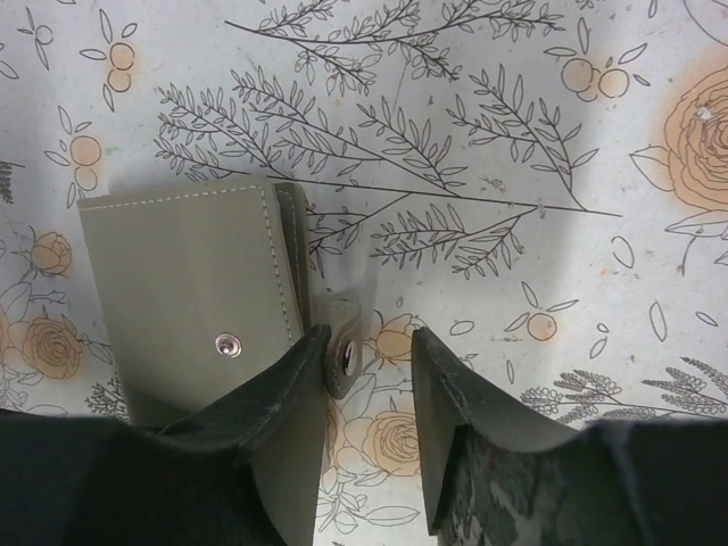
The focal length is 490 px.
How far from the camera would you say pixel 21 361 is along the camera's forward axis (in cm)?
20.5

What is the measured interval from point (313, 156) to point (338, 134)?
11 millimetres

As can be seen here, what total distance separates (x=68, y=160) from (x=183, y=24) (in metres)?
0.067

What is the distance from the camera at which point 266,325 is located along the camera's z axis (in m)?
0.153

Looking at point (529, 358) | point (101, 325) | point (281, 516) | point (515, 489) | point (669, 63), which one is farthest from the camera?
point (101, 325)

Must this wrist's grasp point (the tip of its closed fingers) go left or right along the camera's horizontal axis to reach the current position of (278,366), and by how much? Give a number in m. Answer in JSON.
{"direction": "left", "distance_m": 0.021}

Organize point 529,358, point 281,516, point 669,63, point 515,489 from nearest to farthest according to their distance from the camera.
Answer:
point 515,489 < point 281,516 < point 669,63 < point 529,358

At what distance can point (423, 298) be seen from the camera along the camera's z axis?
164 mm

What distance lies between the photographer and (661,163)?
0.462ft

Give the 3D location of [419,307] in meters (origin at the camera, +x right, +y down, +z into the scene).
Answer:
(0.019, 0.012, 0.165)

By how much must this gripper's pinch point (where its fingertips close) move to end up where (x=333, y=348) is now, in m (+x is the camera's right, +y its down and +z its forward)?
(-0.011, 0.003, 0.003)

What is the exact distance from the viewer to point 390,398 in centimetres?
17.3

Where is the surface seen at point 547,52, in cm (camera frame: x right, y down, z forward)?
(5.4, -6.4, 14.2)

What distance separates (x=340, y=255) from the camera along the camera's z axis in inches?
6.57

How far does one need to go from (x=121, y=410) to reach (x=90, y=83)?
12.5 centimetres

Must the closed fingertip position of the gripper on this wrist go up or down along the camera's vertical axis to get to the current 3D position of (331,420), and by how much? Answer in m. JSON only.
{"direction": "down", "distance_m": 0.034}

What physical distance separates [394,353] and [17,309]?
15.5 centimetres

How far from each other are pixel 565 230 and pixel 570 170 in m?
0.018

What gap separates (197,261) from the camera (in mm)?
153

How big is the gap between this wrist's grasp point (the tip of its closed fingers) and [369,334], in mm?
21

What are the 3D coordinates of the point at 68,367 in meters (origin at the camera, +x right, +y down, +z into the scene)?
(-0.120, 0.039, 0.201)

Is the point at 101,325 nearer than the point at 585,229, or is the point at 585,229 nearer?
the point at 585,229

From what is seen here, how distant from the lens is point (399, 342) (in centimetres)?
16.8

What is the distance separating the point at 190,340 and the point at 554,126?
0.132 m

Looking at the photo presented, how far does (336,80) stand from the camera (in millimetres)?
156

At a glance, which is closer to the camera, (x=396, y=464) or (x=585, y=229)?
(x=585, y=229)

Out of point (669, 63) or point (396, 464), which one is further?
point (396, 464)
